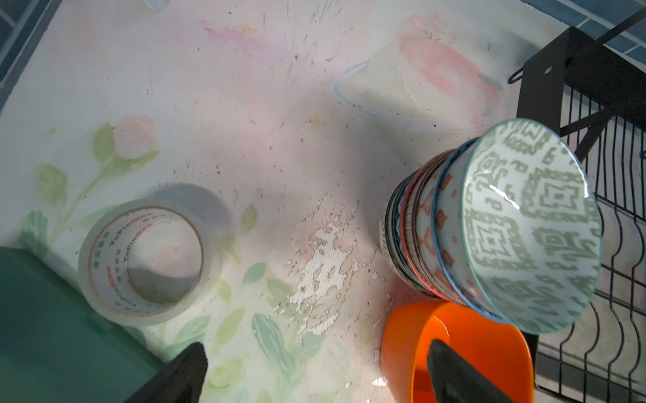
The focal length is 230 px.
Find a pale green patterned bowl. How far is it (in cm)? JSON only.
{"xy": [530, 216], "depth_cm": 17.5}
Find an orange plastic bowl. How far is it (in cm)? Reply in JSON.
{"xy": [490, 343], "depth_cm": 22.5}
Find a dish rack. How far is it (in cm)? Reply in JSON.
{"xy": [582, 87], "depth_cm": 35.0}
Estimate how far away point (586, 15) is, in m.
0.422
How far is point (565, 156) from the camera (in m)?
0.148
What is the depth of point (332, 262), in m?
0.253
